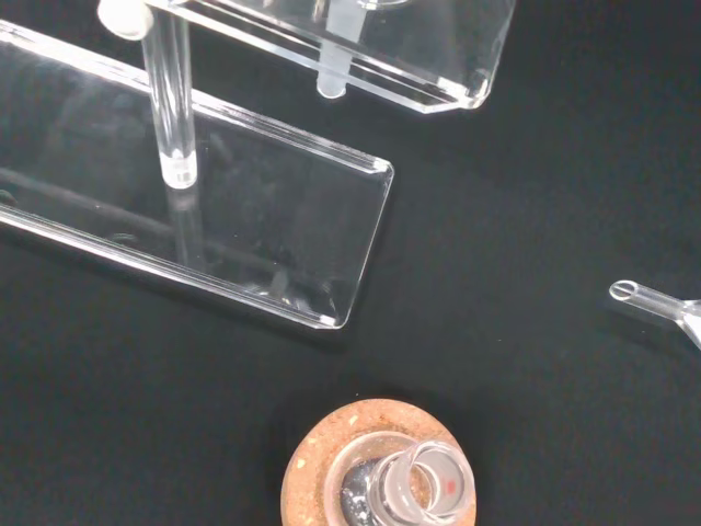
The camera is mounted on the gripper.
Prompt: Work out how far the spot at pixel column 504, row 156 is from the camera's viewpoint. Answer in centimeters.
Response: About 37.1 cm from the camera.

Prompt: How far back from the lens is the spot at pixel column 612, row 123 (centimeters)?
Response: 39.3 cm.

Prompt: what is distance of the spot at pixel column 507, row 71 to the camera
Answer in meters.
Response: It's about 0.391 m away.

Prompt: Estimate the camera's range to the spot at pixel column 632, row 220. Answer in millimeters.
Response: The spot at pixel column 632, row 220 sits about 372 mm away.

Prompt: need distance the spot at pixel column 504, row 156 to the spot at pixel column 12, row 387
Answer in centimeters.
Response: About 26.7 cm apart.

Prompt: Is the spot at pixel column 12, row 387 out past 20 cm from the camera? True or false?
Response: True

